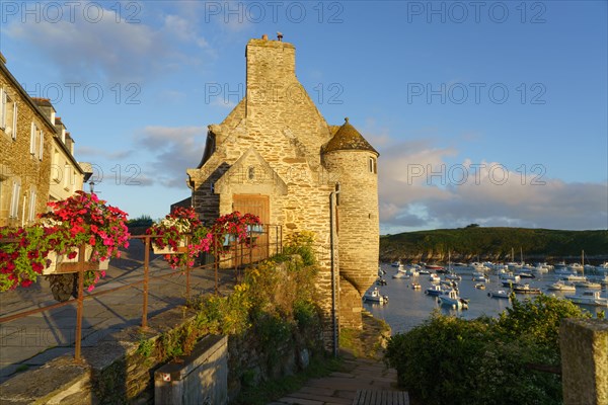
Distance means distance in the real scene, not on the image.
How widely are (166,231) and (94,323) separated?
2158 millimetres

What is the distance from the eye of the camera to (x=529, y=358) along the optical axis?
6449 mm

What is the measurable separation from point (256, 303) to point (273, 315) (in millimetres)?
827

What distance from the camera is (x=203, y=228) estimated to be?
7762 mm

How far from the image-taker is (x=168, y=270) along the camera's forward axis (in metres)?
12.2

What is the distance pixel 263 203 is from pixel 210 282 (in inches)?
194

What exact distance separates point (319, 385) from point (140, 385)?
21.0 ft

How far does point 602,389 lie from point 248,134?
1419 centimetres

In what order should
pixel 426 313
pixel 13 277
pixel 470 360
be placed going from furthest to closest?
pixel 426 313 > pixel 470 360 > pixel 13 277

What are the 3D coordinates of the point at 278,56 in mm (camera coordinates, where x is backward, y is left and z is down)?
(-16391, 1109, -6287)

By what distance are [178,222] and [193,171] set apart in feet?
24.2

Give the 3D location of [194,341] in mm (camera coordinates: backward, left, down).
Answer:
(-5289, 1523, 1930)

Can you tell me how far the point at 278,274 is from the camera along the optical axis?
385 inches

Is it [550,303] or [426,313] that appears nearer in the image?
[550,303]

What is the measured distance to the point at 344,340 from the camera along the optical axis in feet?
55.2

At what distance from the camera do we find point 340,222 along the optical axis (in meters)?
17.4

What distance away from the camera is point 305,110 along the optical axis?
18.0 meters

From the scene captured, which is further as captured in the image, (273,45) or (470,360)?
(273,45)

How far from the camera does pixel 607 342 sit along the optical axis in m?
2.08

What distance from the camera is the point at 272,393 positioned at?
298 inches

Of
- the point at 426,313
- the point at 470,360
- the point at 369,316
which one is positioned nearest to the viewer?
the point at 470,360

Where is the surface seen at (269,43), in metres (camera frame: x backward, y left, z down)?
(-16.33, 1.50, -6.83)

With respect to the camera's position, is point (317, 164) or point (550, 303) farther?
point (317, 164)
